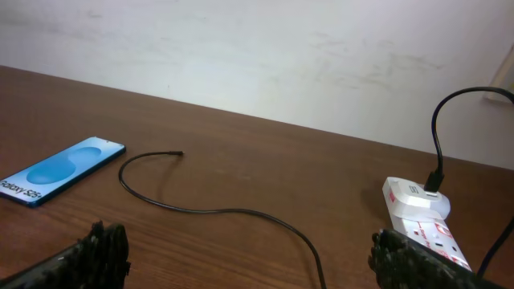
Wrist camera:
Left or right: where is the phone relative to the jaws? Left
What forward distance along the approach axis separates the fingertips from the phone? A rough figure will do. ~21 centimeters
